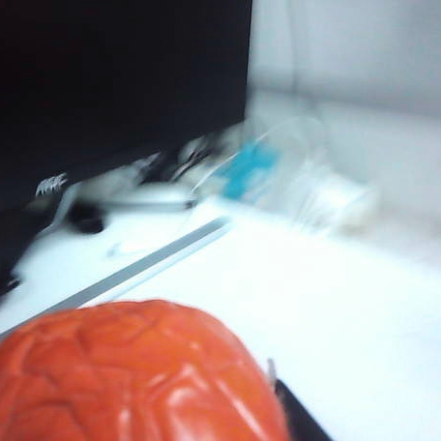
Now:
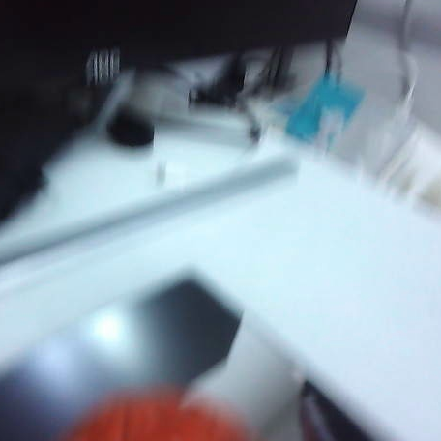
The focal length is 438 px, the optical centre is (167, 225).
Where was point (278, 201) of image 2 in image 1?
[213, 257]
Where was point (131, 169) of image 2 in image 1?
[90, 252]
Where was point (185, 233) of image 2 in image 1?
[138, 297]
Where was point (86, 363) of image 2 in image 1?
hidden
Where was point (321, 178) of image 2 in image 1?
[249, 230]
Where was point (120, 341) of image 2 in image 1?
hidden
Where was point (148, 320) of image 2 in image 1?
hidden
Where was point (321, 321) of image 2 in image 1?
[250, 347]
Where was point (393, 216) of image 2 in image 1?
[308, 251]
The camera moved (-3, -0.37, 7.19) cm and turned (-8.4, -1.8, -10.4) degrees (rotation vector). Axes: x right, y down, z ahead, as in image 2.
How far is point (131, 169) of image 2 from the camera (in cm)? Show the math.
In image 1: (90, 252)
Lens distortion: small
Without the rotation = (90, 252) rotated by (8.4, 1.8, 10.4) degrees = (106, 175)
Parallax in x = 106 - 131 = -25 px
Pixels from centre = 106 - 167 = -61 px
Depth = (focal length * move right - pixels from centre * move ahead) / parallax = (438 * (-3) - (-61) * 7.19) / (-25) = (-1314 - (-438.59)) / (-25) = -875.41 / (-25) = 35.0 cm
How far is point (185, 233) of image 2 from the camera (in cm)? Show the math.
In image 1: (138, 297)
Lens distortion: small
Without the rotation = (138, 297) rotated by (8.4, 1.8, 10.4) degrees = (145, 227)
Parallax in x = 145 - 185 = -40 px
Pixels from centre = 145 - 167 = -22 px
Depth = (focal length * move right - pixels from centre * move ahead) / parallax = (438 * (-3) - (-22) * 7.19) / (-40) = (-1314 - (-158.18)) / (-40) = -1155.82 / (-40) = 28.9 cm
